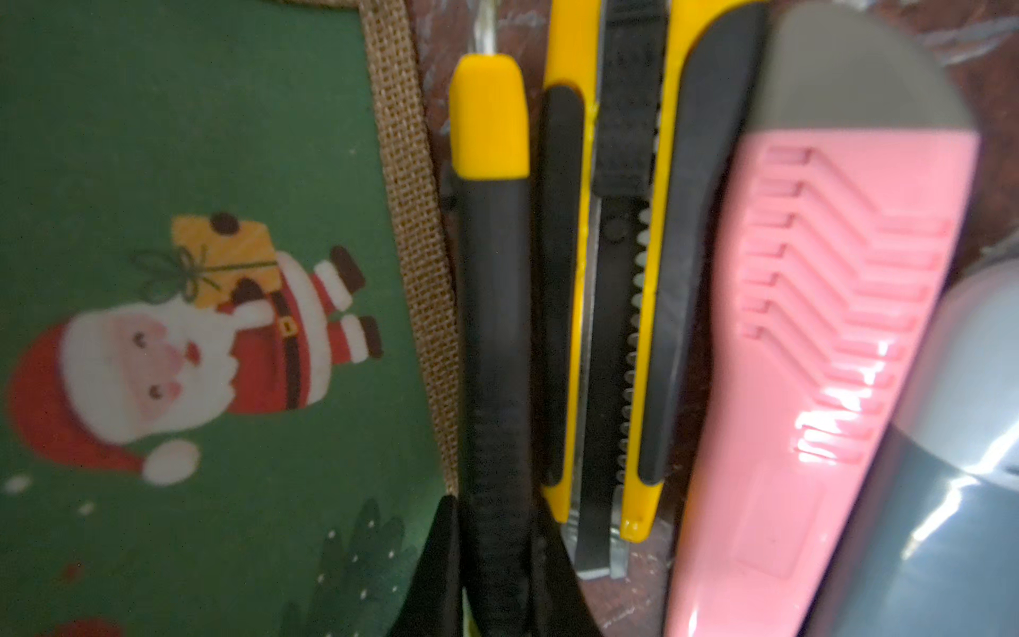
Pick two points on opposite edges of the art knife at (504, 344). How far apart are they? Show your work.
Physical span ≈ 1.3 cm
Edges: (464, 346), (530, 344)
Span in pixels = √((530 − 464)² + (346 − 344)²) = 66 px
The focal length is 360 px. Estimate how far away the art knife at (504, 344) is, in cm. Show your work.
Distance = focal length × physical span ÷ span in pixels = 360 × 1.3 ÷ 66 = 7.1 cm
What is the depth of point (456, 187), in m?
0.066
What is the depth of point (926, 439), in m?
0.063
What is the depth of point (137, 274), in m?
0.063
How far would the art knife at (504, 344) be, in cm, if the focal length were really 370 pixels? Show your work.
Distance = focal length × physical span ÷ span in pixels = 370 × 1.3 ÷ 66 = 7.3 cm
